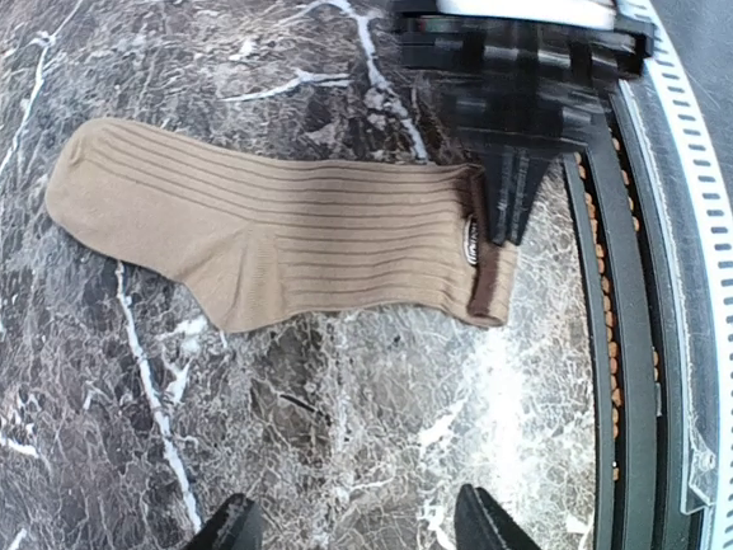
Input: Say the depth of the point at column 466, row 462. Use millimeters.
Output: roughly 186 mm
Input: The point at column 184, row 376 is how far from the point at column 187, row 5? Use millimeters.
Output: roughly 236 mm
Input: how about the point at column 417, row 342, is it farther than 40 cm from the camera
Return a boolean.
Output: false
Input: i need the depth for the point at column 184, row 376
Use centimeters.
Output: roughly 19.2 cm
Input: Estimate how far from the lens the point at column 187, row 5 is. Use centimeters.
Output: roughly 23.6 cm
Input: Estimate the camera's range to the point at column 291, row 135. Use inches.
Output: roughly 8.5 in
